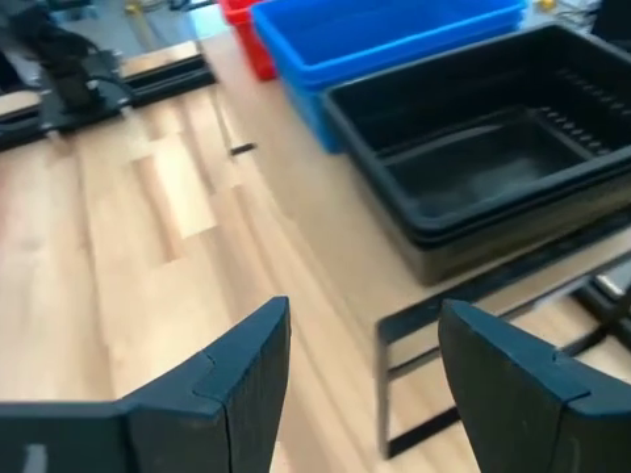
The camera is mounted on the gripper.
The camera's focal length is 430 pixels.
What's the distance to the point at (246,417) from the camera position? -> 6.6 centimeters
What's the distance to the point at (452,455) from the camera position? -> 29.9 centimeters
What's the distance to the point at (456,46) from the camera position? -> 25.6 centimeters
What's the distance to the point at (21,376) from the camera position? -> 37.9 centimeters
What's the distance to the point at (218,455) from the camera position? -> 5.5 centimeters
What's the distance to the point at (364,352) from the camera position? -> 35.9 centimeters
